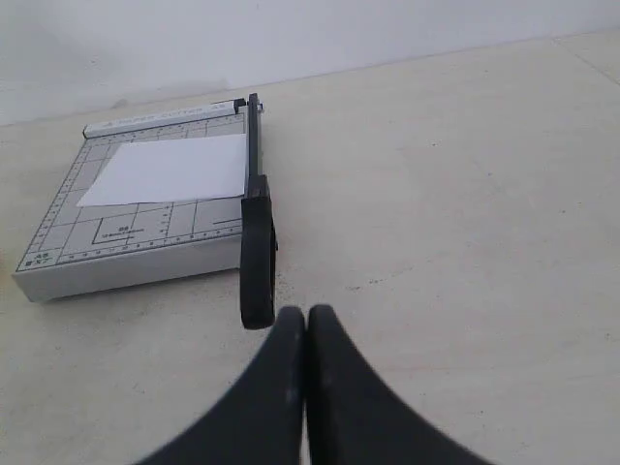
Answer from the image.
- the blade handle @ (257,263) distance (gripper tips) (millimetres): 174
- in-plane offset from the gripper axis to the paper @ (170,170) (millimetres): 122 to the left; 45 down
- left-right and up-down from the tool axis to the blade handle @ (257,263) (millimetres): 29 to the left; 59 down
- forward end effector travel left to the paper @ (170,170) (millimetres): 323
